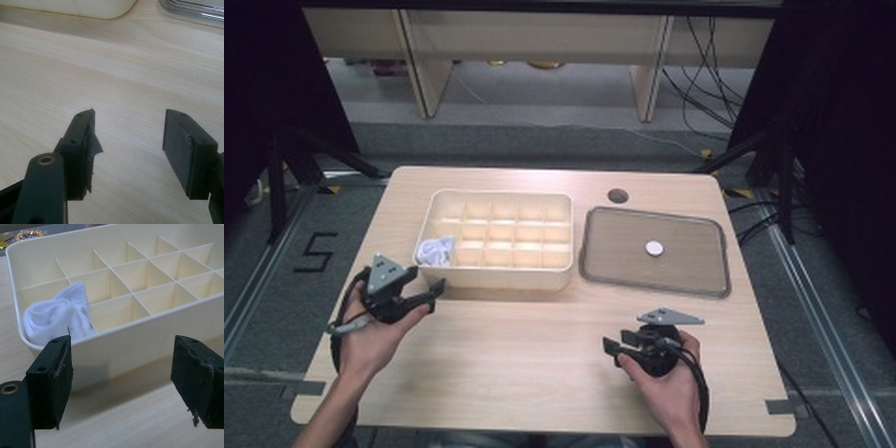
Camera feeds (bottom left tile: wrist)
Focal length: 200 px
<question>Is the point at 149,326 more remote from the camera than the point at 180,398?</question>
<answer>no</answer>
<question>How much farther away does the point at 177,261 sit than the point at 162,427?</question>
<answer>12.5 centimetres</answer>
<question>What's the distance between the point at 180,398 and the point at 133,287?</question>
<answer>17.6 centimetres</answer>
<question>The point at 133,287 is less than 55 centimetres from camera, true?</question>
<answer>yes</answer>
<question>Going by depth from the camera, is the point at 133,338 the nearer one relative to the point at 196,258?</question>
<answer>yes</answer>
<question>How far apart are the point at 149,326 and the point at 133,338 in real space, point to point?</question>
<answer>1.6 centimetres</answer>
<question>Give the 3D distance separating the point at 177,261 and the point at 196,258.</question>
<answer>3.2 centimetres</answer>
